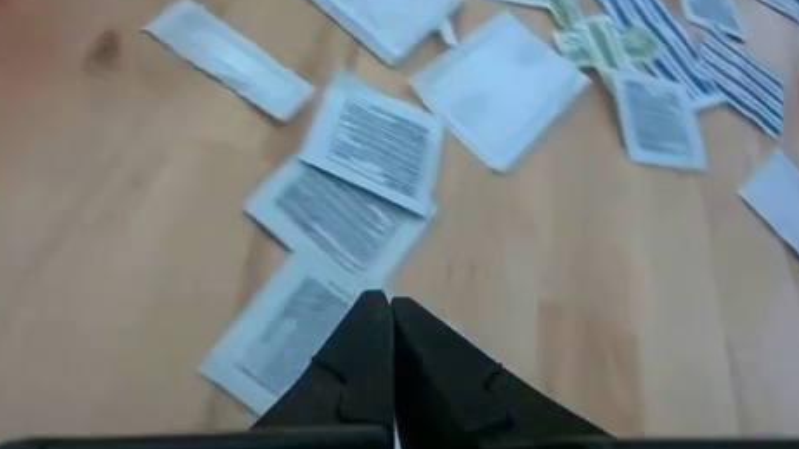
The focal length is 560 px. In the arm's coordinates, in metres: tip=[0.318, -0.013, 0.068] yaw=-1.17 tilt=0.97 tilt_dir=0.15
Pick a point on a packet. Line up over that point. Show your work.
Packet: pixel (288, 321)
Going straight down, the gripper lands at: (309, 400)
Gap right in the picture: about -0.007 m
Gap up in the picture: about 0.022 m
Picture right, in the arm's axes = (cos(yaw), sin(yaw)) = (cos(-1.17), sin(-1.17)) = (0.390, -0.921)
Picture up, in the arm's axes = (-sin(yaw), cos(yaw)) = (0.921, 0.390)
Move = gap right * picture right + gap up * picture up = -0.007 * (0.390, -0.921) + 0.022 * (0.921, 0.390) = (0.018, 0.015) m
Target = tip + move = (0.318, -0.013) + (0.018, 0.015) = (0.336, 0.002) m
Distance to move = sqrt(0.018^2 + 0.015^2) = 0.023 m
Already lined up (within 0.02 m)? 0.023 >= 0.02, so no
